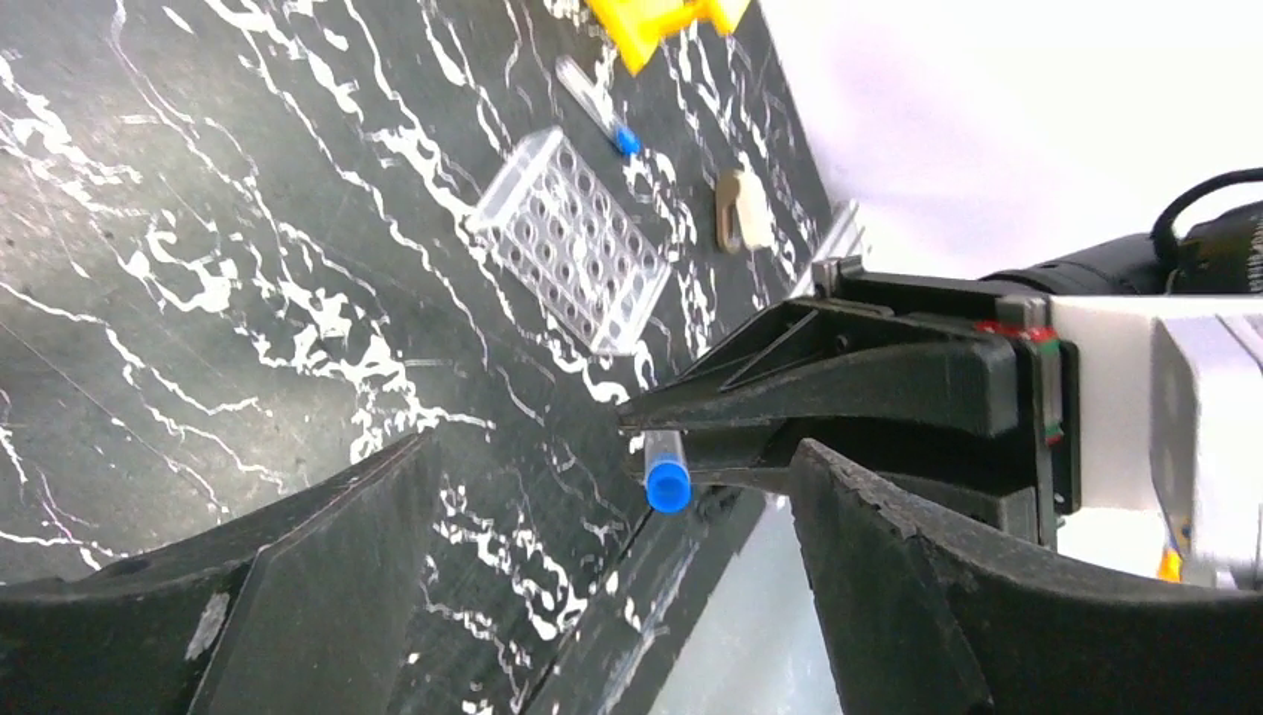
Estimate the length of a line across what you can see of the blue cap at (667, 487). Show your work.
Real span ≈ 1.6 cm
Endpoints: (667, 461), (667, 513)
Span in pixels = 513 - 461 = 52 px
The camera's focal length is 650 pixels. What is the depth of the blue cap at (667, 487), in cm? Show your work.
Depth = focal length * real span / span in pixels = 650 * 1.6 / 52 = 20.0 cm
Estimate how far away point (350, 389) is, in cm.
33.7
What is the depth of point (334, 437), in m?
0.332
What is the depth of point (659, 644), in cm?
52.7
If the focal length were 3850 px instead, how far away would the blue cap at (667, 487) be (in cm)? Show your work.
Depth = focal length * real span / span in pixels = 3850 * 1.6 / 52 = 118.5 cm
